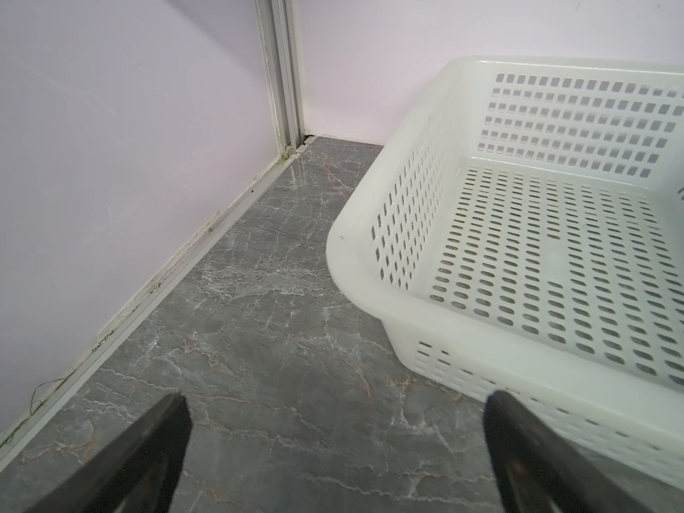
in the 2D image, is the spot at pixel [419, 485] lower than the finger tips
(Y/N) Y
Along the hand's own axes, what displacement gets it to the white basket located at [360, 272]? right 0.5 inches; up 0.8 inches; forward 1.7 inches
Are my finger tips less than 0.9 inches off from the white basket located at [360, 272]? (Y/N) N
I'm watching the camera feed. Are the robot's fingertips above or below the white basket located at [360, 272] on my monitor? below
